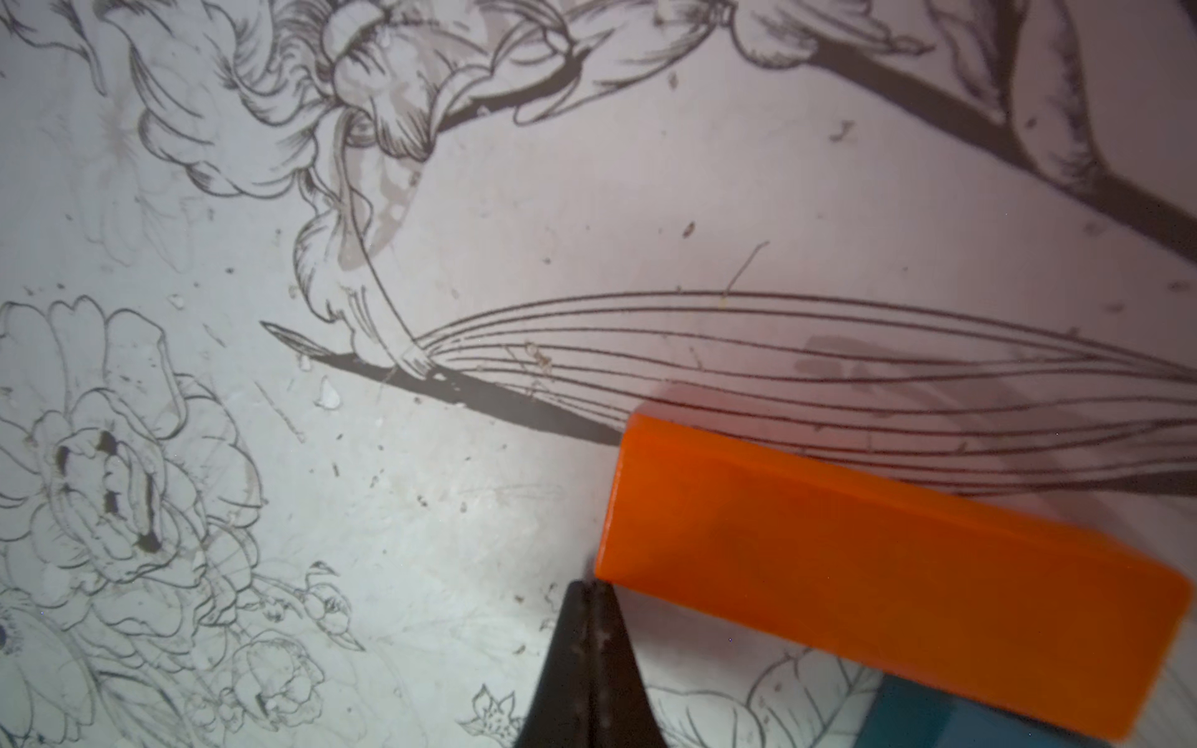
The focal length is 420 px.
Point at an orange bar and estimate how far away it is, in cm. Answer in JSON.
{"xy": [874, 582], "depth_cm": 7.3}
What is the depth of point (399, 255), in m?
0.10
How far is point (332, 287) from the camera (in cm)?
10.0
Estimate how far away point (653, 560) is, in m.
0.08
